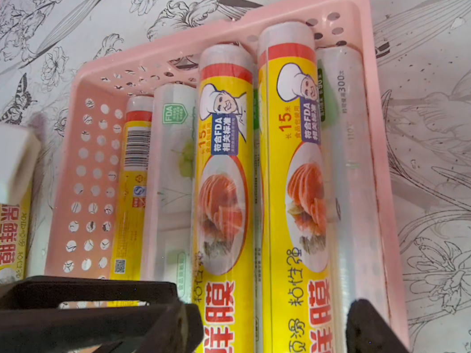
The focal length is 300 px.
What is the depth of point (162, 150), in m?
0.256
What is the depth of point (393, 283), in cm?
14.3
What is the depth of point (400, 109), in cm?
23.6
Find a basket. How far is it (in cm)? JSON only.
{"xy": [333, 9], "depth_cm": 19.4}
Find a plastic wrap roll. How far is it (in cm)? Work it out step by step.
Pixel: (297, 289)
Edge pixels: (262, 221), (326, 220)
Apparent size = sqrt((326 - 262)^2 + (221 - 220)^2) = 64 px
Real size ≈ 3.7 cm
Depth = focal length * real size / apparent size = 300 * 3.7 / 64 = 17.3 cm
